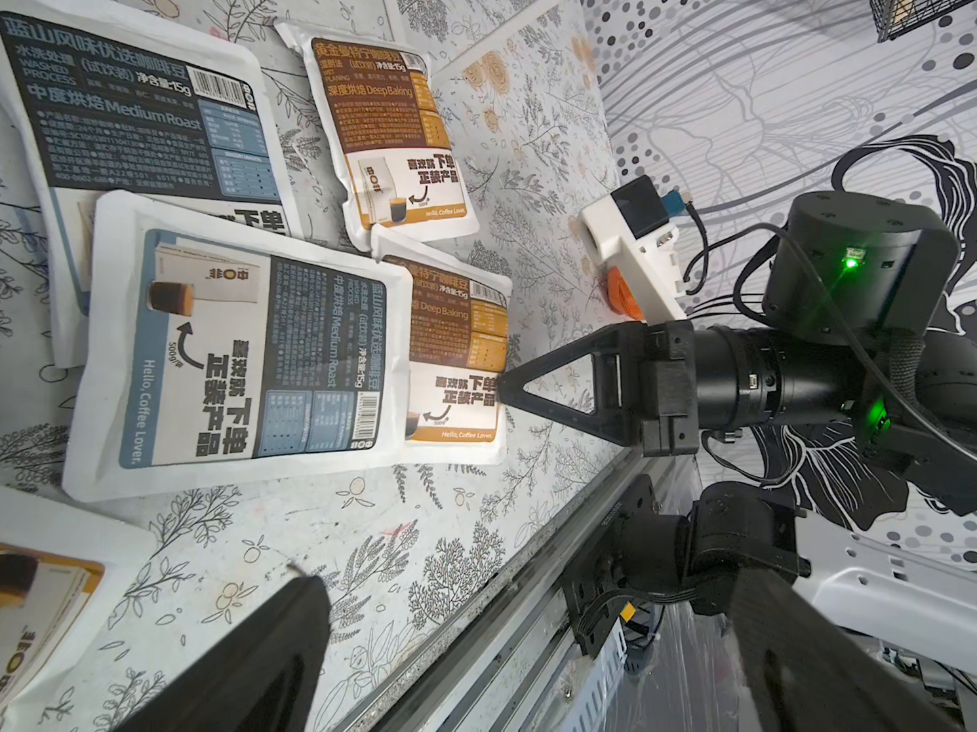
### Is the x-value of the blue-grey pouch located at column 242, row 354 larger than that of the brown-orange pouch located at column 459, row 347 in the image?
no

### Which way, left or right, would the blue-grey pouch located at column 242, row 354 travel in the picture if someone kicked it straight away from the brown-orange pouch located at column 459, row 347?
left

